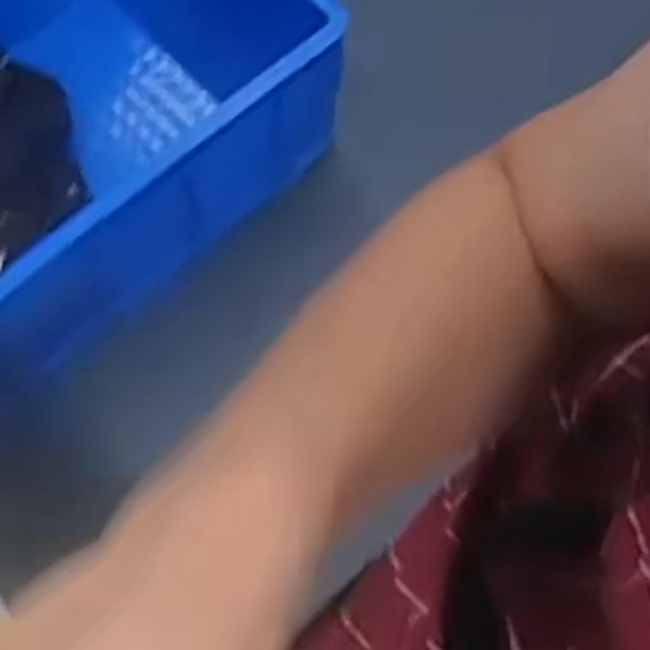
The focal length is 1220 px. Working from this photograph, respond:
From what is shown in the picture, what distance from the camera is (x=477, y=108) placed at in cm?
188.1

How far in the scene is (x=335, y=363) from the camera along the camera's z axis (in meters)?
0.314

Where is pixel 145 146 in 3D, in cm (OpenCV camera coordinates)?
(-18.6, -18.4, 125.3)

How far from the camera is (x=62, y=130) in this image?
1.236 m

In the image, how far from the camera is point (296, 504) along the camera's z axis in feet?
0.893

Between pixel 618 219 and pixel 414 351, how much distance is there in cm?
7.3

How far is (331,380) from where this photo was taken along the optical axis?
12.06 inches

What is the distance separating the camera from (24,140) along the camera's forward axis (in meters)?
1.187

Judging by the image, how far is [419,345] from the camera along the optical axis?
34.1 cm

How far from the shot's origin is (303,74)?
1.075 metres

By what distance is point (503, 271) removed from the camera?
0.374 metres

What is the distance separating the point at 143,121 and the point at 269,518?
3.351ft

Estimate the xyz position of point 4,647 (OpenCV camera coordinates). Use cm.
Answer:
(-6.5, 6.5, 25.0)

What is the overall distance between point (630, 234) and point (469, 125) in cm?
156.3

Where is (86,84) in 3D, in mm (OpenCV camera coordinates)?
(-252, -254, 1280)

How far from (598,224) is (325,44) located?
2.447 feet

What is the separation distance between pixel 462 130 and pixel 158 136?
2.453 ft
